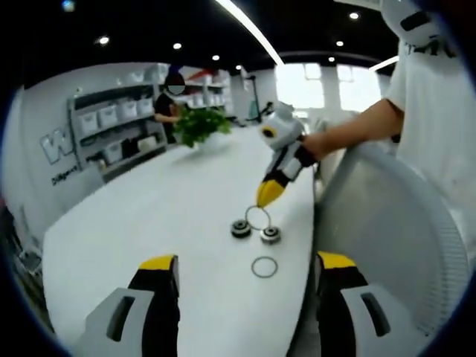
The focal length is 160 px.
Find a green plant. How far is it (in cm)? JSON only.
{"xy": [197, 124], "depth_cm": 81.3}
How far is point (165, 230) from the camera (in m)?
0.35
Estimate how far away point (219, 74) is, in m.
3.69
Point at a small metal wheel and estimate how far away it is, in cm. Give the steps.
Location: (240, 227)
Edge pixels: (230, 229), (251, 229)
Apparent span = 251 - 230 = 21 px
Physical span ~ 4.1 cm
Distance = focal length * physical span / apparent span = 160 * 4.1 / 21 = 31.2 cm
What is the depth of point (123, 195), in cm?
58.2
